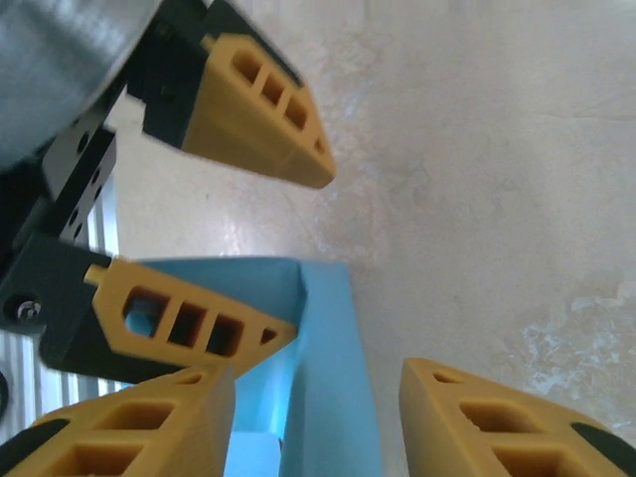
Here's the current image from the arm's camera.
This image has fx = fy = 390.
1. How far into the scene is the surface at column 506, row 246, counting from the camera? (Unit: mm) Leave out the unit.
251
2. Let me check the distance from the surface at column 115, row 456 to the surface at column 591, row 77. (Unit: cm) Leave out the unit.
31.0
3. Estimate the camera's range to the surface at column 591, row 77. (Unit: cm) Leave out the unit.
24.7
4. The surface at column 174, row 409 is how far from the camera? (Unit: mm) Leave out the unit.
69
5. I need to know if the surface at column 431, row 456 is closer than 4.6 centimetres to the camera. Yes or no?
No.
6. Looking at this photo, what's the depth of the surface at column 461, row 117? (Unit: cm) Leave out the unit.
26.6
